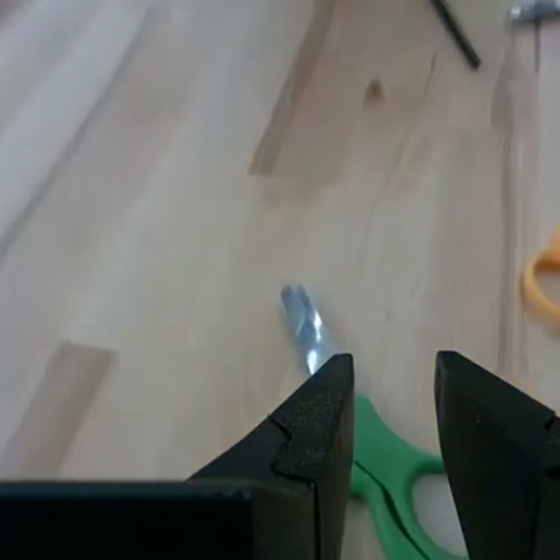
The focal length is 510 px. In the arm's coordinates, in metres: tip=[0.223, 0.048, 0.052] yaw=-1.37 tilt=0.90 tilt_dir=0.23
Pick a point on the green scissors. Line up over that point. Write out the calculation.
Green scissors: at (389, 465)
Going straight down, the gripper lands at: (387, 447)
Gap right in the image ≈ 0.001 m
Gap up in the image ≈ -0.005 m
Image right, in the arm's axes = (cos(yaw), sin(yaw)) = (cos(-1.37), sin(-1.37)) = (0.199, -0.980)
Image up, in the arm's axes = (-sin(yaw), cos(yaw)) = (0.980, 0.199)
Move = gap right × image right + gap up × image up = 0.001 × (0.199, -0.980) + (-0.005) × (0.980, 0.199) = (-0.005, -0.002) m
Target = tip + move = (0.223, 0.048) + (-0.005, -0.002) = (0.218, 0.046) m
Length of the move = √((-0.005)² + (-0.002)²) = 0.005 m
Already lined up (within 0.02 m)? 0.005 < 0.02, so yes
